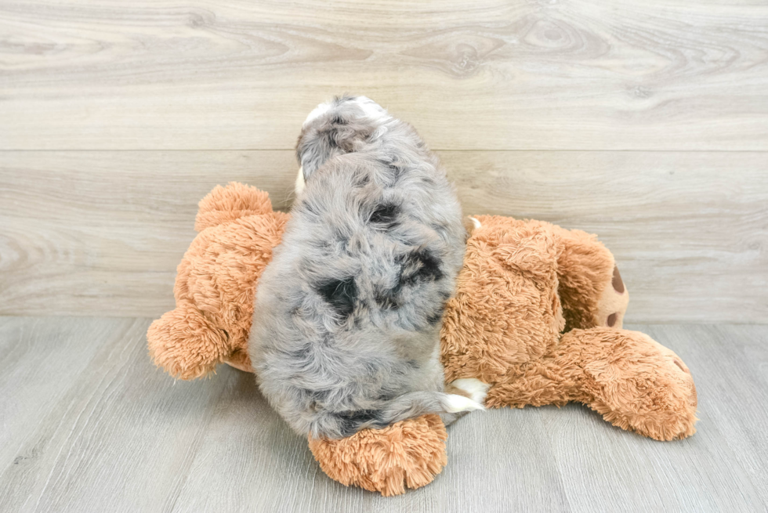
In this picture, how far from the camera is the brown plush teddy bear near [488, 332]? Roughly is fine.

Roughly 637 mm.

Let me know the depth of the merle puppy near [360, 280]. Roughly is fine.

Roughly 552 mm.

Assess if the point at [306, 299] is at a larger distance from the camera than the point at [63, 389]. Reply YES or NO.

NO.

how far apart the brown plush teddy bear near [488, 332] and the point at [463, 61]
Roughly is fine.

Roughly 278 mm.

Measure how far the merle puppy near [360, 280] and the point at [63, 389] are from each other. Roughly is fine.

Roughly 381 mm.

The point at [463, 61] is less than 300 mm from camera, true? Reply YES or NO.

NO.

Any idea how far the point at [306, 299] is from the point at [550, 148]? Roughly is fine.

Roughly 337 mm.

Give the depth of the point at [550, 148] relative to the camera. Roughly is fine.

Roughly 740 mm.

